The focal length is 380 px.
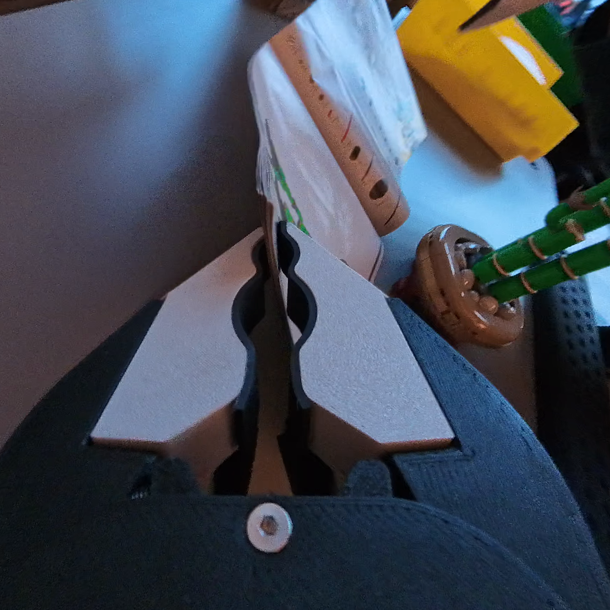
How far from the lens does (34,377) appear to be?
6.03 inches

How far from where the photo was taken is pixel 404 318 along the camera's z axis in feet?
0.303

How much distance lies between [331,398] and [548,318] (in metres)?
0.444

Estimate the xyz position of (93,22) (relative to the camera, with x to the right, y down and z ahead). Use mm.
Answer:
(-144, -193, 229)

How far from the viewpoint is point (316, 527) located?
5.4cm

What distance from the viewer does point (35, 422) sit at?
2.66 inches

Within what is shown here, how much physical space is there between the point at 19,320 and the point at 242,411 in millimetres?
138

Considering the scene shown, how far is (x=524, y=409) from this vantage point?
36.6 centimetres

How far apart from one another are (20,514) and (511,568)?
6.6 cm

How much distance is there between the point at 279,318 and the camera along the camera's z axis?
0.779 ft

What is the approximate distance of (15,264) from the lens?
0.526ft

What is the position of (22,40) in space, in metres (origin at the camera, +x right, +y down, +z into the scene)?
(-0.165, -0.155, 0.194)

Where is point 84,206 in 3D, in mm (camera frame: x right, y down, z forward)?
(-115, -53, 187)

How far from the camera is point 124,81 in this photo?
0.227 metres

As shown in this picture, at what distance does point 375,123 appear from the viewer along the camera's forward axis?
0.173 m
